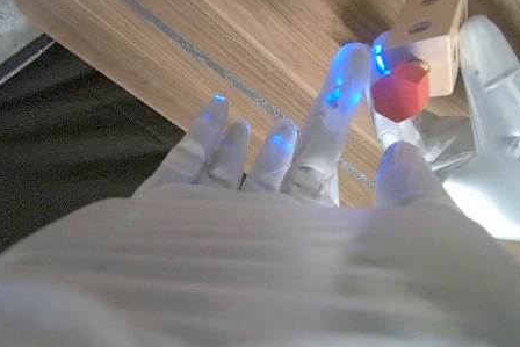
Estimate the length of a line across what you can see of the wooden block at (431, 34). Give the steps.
True span ~ 3.2 cm
Edges: (393, 29), (456, 38)
Span in the image = sqrt((456 - 393)**2 + (38 - 29)**2) = 64 px
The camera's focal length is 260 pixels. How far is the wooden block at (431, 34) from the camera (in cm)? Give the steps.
Depth = focal length * true span / span in the image = 260 * 3.2 / 64 = 13.0 cm
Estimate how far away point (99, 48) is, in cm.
49.7
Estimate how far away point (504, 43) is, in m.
0.128
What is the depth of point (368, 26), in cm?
26.0
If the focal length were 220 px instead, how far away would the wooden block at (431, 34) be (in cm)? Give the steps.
Depth = focal length * true span / span in the image = 220 * 3.2 / 64 = 11.0 cm
